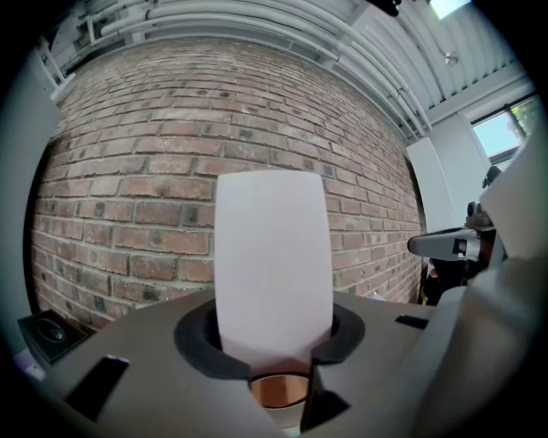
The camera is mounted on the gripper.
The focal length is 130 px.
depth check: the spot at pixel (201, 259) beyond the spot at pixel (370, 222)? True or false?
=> false
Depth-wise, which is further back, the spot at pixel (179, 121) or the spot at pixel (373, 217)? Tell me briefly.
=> I think the spot at pixel (373, 217).
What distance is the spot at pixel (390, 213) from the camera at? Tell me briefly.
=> It's about 21.2 inches away.
